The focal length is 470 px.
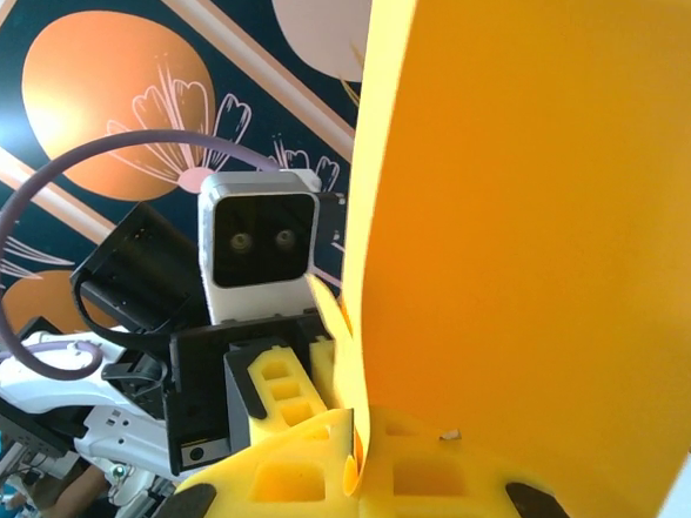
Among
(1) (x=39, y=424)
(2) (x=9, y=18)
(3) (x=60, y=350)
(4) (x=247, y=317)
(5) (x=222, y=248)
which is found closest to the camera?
(5) (x=222, y=248)

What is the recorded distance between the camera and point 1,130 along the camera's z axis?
612 millimetres

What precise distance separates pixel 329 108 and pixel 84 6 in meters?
0.338

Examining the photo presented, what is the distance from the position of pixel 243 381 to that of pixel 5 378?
364 millimetres

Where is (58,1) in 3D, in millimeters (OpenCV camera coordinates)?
(-358, -321, 579)

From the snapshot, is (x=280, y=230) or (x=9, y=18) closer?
(x=280, y=230)

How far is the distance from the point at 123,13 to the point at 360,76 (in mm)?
323

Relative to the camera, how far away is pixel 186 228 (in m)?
0.691

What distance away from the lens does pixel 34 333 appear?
43.8 centimetres

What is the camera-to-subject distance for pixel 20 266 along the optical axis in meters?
0.673

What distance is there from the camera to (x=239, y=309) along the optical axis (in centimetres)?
20.4

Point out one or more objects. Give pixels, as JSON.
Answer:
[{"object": "paper", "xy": [537, 212]}]

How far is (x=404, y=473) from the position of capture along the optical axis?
0.070m

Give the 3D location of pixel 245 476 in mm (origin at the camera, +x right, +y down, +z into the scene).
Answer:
(-14, 31, 66)

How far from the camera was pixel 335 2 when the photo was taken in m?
0.646

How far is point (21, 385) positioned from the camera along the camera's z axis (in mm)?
403

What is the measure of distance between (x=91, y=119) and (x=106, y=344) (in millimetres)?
406

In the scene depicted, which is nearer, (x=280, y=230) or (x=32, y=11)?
(x=280, y=230)
